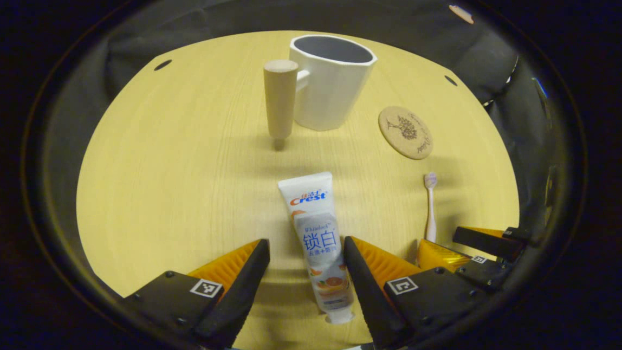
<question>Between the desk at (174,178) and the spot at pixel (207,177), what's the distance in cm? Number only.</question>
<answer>4.6</answer>
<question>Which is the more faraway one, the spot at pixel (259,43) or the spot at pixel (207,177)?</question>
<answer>spot at pixel (259,43)</answer>
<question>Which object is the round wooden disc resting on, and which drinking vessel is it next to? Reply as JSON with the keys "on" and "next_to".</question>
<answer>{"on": "table", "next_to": "mug"}</answer>
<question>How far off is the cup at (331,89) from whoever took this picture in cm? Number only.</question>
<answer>13.5</answer>
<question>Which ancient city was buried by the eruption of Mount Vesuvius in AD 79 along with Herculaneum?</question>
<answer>Pompeii</answer>
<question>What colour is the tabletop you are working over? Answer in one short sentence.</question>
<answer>The tabletop is a pale yellow wood colour.</answer>
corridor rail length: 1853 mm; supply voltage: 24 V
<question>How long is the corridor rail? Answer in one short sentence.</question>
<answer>The corridor rail is 1853 mm long.</answer>
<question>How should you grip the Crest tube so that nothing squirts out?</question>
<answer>Gently, without squeezing hard</answer>
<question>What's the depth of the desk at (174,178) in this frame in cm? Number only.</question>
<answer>14.9</answer>
